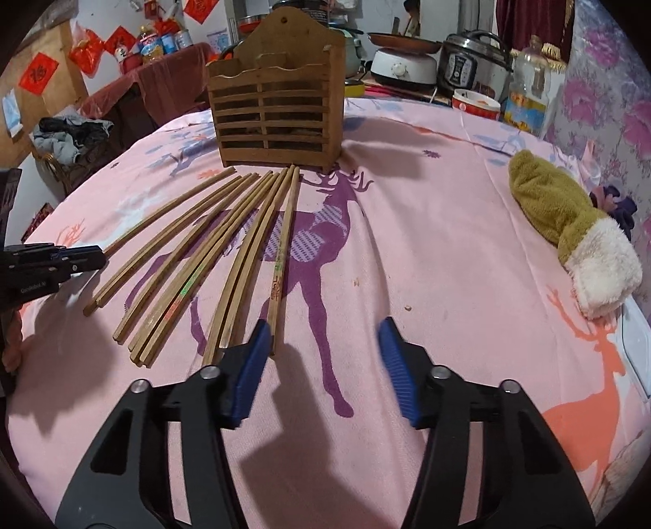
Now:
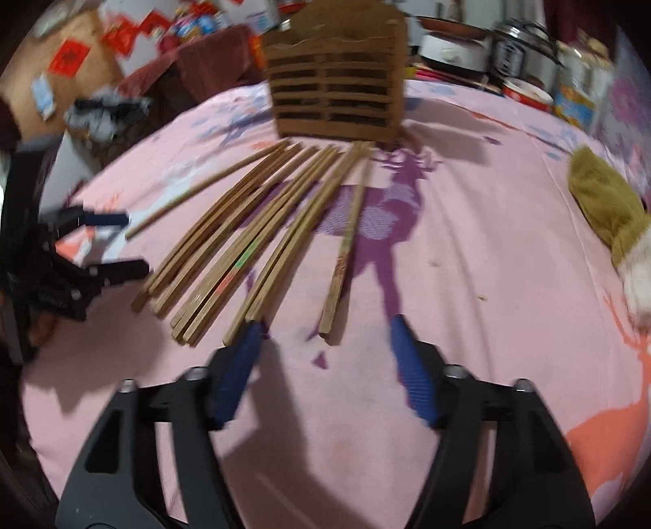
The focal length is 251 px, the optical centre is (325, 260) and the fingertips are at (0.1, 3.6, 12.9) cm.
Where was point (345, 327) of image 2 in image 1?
[282, 342]
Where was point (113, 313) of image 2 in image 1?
[78, 341]
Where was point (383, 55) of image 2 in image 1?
[318, 82]
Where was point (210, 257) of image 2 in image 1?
[160, 286]
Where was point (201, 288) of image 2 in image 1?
[153, 314]
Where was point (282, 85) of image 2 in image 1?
[225, 115]
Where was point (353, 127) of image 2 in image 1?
[291, 153]
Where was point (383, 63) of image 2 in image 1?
[319, 90]
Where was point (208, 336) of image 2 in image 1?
[160, 357]
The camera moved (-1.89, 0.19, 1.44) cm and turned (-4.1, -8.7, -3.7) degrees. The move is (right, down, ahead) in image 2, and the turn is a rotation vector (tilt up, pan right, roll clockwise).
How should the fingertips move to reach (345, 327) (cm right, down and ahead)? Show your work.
Match in image 1: (282, 342)
Lens distortion: too large to triangulate
Depth by eye ≈ 12.0 cm
Right of the camera = (x − centre x) × depth ÷ focal length = (345 − 325) × 12.0 ÷ 251 = 1.0 cm
Down from the camera = (y − centre y) × depth ÷ focal length = (327 − 260) × 12.0 ÷ 251 = 3.2 cm
From the fingertips = (right, down, depth) − fingertips = (1.0, 3.2, 12.0) − (0.1, 3.6, 12.9) = (0.9, -0.4, -0.9) cm
Is that point where the fingertips would close? yes
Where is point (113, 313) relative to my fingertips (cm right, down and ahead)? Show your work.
Match in image 1: (78, 341)
Lens distortion: too large to triangulate
Depth by eye ≈ 13.5 cm
Right of the camera ≈ -16.0 cm
Down from the camera ≈ 4.0 cm
From the fingertips = (right, down, depth) − fingertips = (-16.0, 4.0, 13.5) − (0.1, 3.6, 12.9) = (-16.1, 0.4, 0.6) cm
Is that point where the fingertips would close? no
